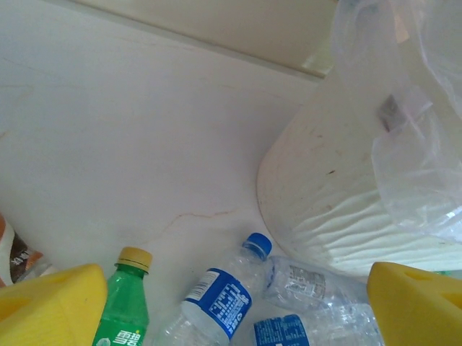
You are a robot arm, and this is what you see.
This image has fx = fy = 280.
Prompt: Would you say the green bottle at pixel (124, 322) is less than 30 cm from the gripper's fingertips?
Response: Yes.

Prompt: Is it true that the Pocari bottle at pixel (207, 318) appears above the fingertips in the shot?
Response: No.

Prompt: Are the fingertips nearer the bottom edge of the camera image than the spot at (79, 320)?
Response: No.

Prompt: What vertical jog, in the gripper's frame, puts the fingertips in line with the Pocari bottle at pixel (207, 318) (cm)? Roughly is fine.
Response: A correction of 14 cm down.

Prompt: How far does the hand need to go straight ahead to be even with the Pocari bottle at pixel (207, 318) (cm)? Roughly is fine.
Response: 9 cm forward.

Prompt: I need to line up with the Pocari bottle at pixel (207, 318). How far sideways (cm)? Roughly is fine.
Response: Around 2 cm to the left.

